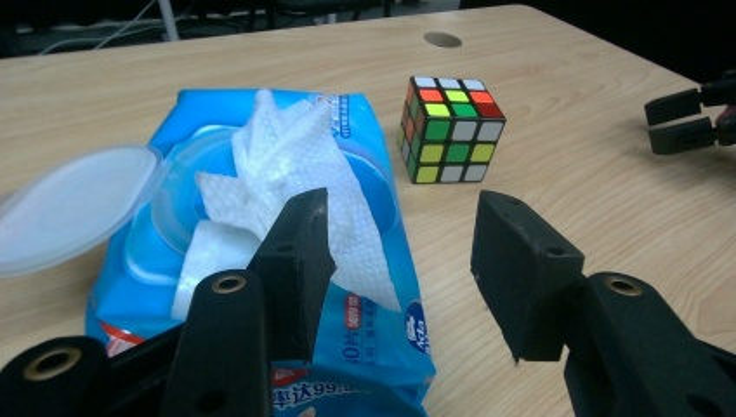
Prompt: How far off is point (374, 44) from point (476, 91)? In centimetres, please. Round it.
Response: 22cm.

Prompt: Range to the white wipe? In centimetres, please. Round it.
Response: 18cm.

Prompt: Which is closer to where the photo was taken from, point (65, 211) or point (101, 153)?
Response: Point (65, 211).

